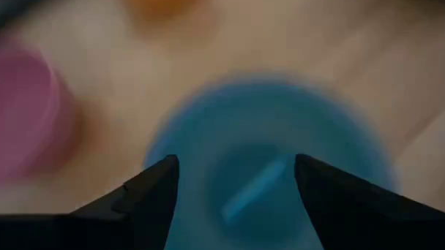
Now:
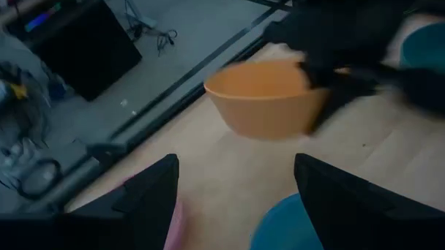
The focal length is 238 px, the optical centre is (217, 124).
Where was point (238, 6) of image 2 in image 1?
out of view
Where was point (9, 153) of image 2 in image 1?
out of view
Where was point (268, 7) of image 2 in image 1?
out of view
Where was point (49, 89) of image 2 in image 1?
out of view
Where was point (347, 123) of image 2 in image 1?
[308, 13]
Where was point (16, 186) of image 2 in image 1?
out of view
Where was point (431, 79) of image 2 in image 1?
moved
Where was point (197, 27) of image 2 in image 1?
out of view
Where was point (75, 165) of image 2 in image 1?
out of view
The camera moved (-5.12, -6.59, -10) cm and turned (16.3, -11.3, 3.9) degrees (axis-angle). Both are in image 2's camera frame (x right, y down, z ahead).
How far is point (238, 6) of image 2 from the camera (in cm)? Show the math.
Match in image 1: out of view, so can't triangulate
Estimated depth: about 220.6 cm
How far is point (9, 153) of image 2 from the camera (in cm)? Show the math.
Match in image 1: out of view, so can't triangulate
Estimated depth: about 190.9 cm
